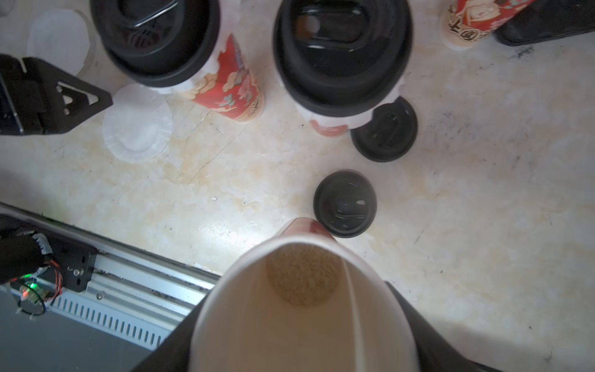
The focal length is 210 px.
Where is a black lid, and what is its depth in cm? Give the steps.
Location: (344, 197)
Opposite edges: (322, 180), (368, 226)
Apparent size = √((368 - 322)² + (226 - 180)²) = 65 px
Real size ≈ 8.7 cm
Depth = focal length · real size / apparent size = 210 · 8.7 / 65 = 28.1 cm
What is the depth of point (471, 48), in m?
0.288
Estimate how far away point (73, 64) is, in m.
0.338
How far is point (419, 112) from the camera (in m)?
0.295
